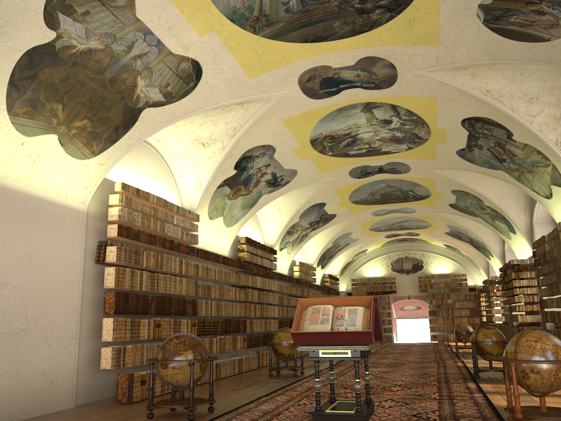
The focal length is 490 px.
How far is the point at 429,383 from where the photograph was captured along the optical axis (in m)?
12.1

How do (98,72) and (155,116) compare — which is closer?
(98,72)

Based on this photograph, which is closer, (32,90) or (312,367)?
(32,90)

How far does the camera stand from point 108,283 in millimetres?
10624

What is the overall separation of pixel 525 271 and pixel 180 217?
15.3 meters

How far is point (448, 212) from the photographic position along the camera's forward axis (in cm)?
2505

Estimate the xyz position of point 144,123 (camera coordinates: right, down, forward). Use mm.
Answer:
(-3042, -2179, 10899)

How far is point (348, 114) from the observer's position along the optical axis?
14167 mm

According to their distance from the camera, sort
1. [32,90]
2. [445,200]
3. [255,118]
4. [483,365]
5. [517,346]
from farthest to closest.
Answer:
[445,200]
[483,365]
[255,118]
[32,90]
[517,346]

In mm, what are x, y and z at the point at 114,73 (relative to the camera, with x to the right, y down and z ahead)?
(-3180, -2810, 9322)

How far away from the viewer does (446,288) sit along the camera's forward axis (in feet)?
119

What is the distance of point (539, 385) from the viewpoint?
683cm

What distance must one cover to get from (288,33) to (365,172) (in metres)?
10.4

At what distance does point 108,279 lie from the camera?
10.6 meters

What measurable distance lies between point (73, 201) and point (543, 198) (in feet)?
43.7

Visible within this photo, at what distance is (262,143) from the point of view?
14620 mm

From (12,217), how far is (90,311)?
286cm

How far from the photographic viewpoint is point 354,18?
968 centimetres

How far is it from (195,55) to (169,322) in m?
6.63

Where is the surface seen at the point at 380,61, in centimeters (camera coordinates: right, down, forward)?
(231, -368, 1124)

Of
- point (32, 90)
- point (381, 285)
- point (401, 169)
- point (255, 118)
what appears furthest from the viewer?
point (381, 285)

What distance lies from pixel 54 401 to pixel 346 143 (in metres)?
11.4

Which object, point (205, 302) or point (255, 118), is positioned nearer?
point (255, 118)
